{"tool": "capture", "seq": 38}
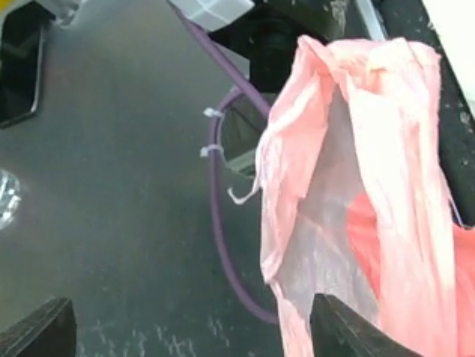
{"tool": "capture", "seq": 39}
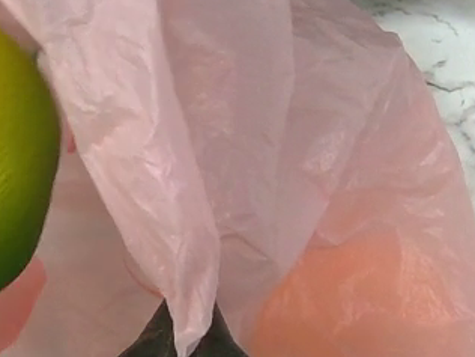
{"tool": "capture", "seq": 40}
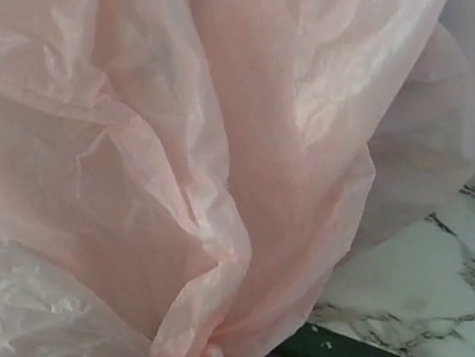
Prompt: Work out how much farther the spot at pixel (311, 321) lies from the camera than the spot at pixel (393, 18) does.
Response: 6.1 cm

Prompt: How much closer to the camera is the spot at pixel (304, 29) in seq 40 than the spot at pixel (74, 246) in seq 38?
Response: 38.6 cm

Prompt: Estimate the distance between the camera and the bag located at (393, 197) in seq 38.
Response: 16.2 cm

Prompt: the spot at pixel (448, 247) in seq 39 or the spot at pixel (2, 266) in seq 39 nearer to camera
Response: the spot at pixel (2, 266) in seq 39

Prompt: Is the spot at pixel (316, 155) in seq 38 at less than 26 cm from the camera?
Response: yep

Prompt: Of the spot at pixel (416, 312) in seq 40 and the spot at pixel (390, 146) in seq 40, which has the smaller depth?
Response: the spot at pixel (390, 146) in seq 40

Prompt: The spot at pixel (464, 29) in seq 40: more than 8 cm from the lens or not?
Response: yep

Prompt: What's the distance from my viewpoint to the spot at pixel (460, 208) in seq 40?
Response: 18.1 cm

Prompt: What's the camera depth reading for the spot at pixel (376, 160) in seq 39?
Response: 24.4 cm

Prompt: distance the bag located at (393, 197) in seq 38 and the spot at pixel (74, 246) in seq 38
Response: 43.5 cm

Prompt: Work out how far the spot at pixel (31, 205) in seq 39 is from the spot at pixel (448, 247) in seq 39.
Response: 17.5 cm

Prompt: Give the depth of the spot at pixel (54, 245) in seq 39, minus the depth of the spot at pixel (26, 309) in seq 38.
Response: -27.8 cm

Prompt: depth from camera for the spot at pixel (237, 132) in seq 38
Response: 48.6 cm

